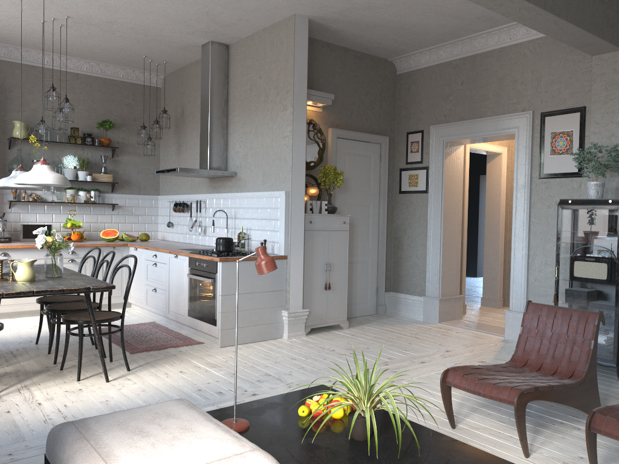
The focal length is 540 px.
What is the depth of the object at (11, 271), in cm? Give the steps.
Opposite edges: (11, 259), (12, 281)
Actual size ≈ 16.1 cm
Size in the image = √((12 - 11)² + (281 - 259)²) = 22 px
Depth = focal length × actual size / size in the image = 540 × 16.1 / 22 = 395.2 cm
